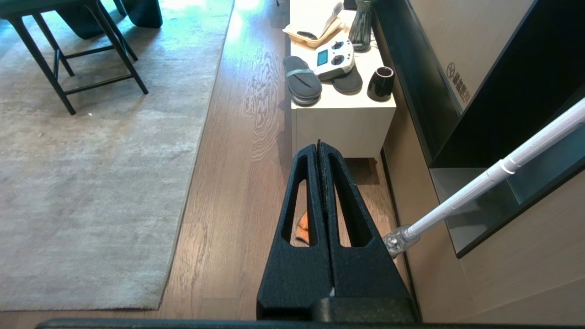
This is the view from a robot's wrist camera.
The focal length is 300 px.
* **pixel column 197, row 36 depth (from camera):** 2.1 m.
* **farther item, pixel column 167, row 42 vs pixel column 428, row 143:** Pixel column 167, row 42.
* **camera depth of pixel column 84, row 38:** 2.0 m.
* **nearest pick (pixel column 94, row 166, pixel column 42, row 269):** Pixel column 42, row 269.
